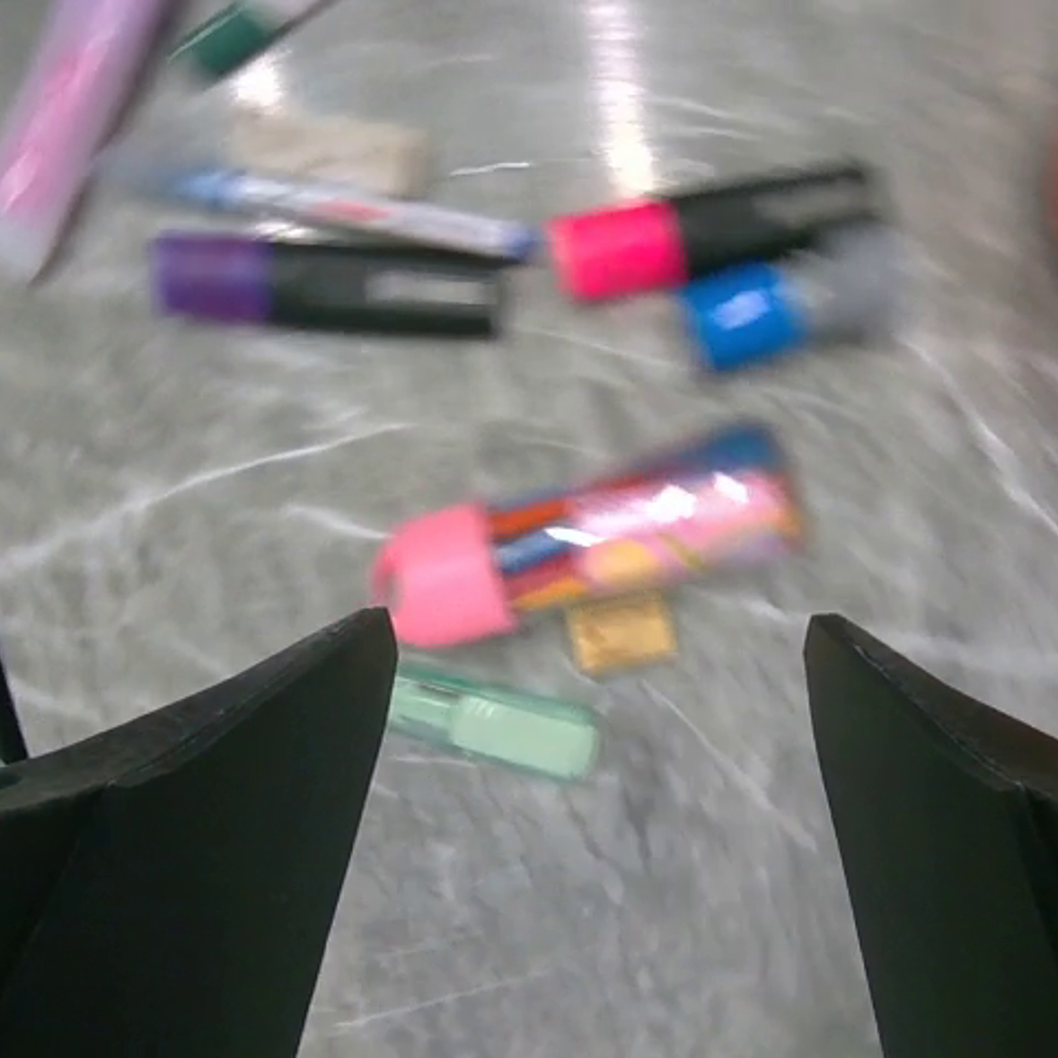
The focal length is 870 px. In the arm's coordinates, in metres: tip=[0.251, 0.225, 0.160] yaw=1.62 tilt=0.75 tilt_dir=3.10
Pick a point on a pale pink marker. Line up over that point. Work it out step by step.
Pale pink marker: at (95, 42)
Going straight down, the gripper lands at: (579, 540)
Gap right in the image: about -0.139 m
Gap up in the image: about 0.145 m
Image right, in the arm's axes = (cos(yaw), sin(yaw)) = (cos(1.62), sin(1.62)) = (-0.049, 0.999)
Image up, in the arm's axes = (-sin(yaw), cos(yaw)) = (-0.999, -0.049)
Move = gap right * image right + gap up * image up = -0.139 * (-0.049, 0.999) + 0.145 * (-0.999, -0.049) = (-0.138, -0.146) m
New position = tip + move = (0.251, 0.225) + (-0.138, -0.146) = (0.113, 0.079) m
Length of the move = sqrt((-0.138)^2 + (-0.146)^2) = 0.201 m
Lined up already (within 0.02 m)? 0.201 >= 0.02, so no
